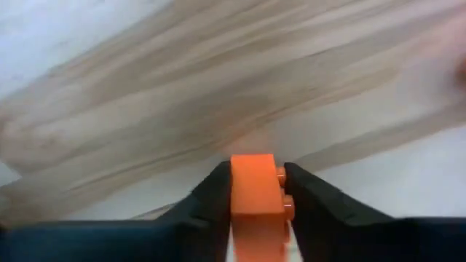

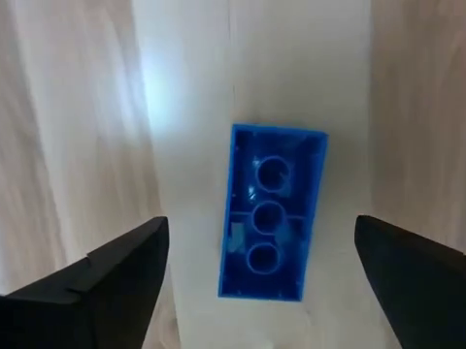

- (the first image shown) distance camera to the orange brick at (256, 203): 8 centimetres
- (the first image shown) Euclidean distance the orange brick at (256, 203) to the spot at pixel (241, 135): 3 centimetres
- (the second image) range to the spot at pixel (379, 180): 13 centimetres
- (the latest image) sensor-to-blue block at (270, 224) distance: 11 centimetres
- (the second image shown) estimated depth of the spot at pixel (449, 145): 13 centimetres
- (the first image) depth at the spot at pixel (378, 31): 8 centimetres
